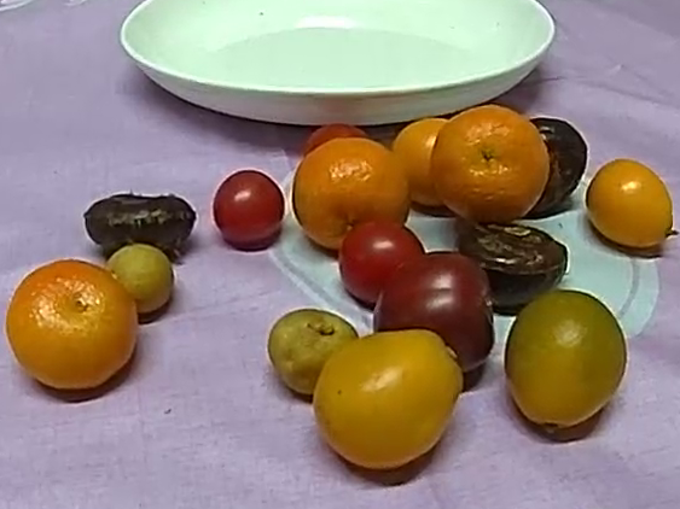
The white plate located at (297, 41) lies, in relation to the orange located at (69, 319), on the right side of it in the image.
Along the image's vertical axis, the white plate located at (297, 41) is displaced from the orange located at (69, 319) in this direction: up.
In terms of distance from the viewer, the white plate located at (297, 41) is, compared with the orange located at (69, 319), farther.
